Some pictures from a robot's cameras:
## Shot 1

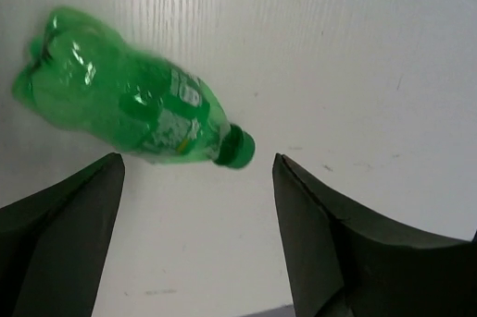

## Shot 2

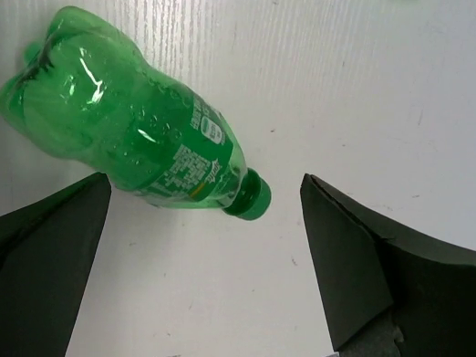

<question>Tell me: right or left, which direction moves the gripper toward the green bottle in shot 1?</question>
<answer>left</answer>
